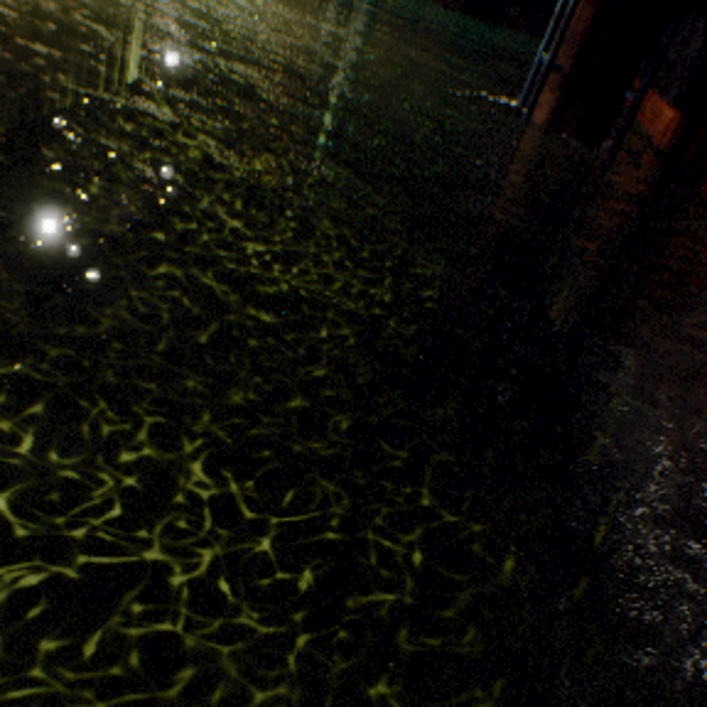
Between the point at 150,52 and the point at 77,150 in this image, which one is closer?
the point at 77,150

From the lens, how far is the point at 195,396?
10.6 metres

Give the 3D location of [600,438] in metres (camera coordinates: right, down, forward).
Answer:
(2.86, 1.07, 9.44)

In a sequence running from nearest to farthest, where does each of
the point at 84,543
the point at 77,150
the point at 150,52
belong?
the point at 84,543 → the point at 77,150 → the point at 150,52

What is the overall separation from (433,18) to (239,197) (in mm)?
9212

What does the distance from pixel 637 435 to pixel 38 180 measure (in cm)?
1072

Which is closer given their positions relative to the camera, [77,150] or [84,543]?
[84,543]

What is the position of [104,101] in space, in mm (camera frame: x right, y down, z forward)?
(-5359, -5108, 17855)

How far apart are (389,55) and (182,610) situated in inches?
803

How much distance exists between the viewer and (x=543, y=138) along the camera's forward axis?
10214 millimetres

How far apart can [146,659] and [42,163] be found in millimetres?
10663

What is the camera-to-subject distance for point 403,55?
2446 centimetres

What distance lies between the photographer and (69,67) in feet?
53.0

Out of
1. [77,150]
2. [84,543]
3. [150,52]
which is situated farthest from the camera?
[150,52]

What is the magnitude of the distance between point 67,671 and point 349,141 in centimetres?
2015

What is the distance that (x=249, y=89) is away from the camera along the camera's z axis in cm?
2477

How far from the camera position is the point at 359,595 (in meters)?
7.69

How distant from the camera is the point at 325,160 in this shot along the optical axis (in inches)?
895

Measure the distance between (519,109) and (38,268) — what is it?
700cm

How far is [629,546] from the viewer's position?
7515 millimetres

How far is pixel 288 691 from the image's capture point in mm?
6447

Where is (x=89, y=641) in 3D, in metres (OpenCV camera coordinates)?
(-2.35, 2.55, 6.46)
